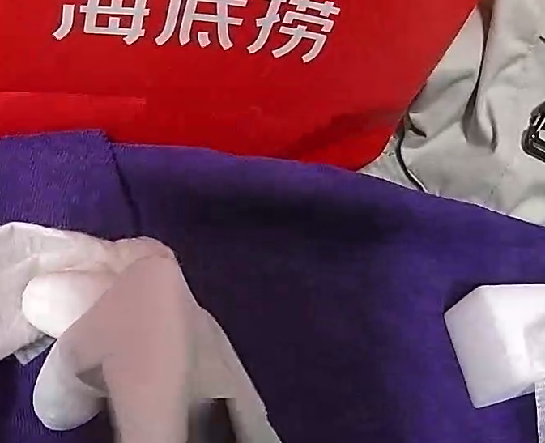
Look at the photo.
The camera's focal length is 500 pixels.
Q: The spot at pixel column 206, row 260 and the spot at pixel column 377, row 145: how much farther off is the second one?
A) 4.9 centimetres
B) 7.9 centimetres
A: A
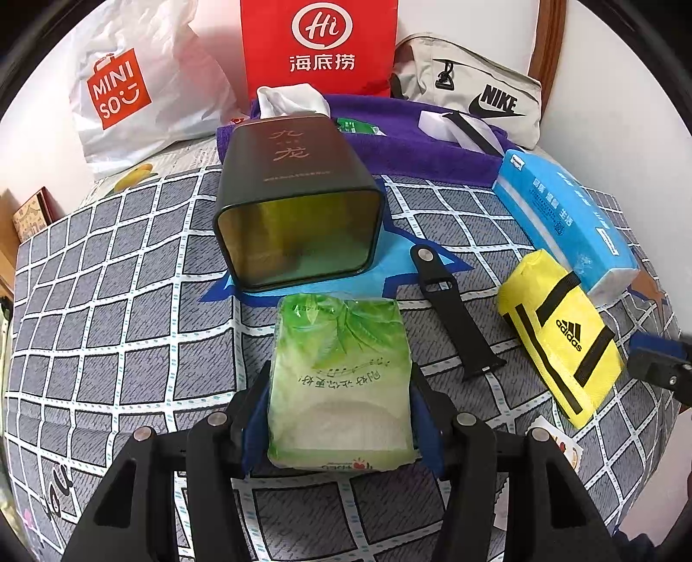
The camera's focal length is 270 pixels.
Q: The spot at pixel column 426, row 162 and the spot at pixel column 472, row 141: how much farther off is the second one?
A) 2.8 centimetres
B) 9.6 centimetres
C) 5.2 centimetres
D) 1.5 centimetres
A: C
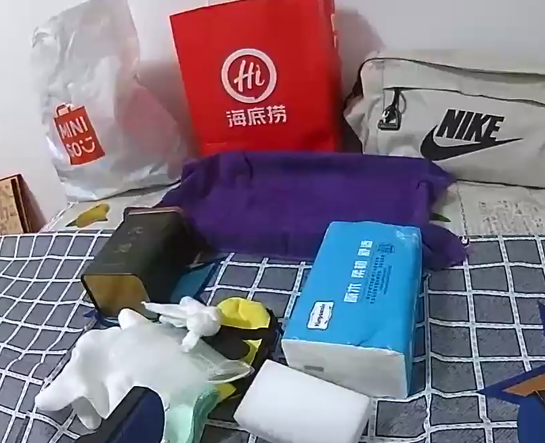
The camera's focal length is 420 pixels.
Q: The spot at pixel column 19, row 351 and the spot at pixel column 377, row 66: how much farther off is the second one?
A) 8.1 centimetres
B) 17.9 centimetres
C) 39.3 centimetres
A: B
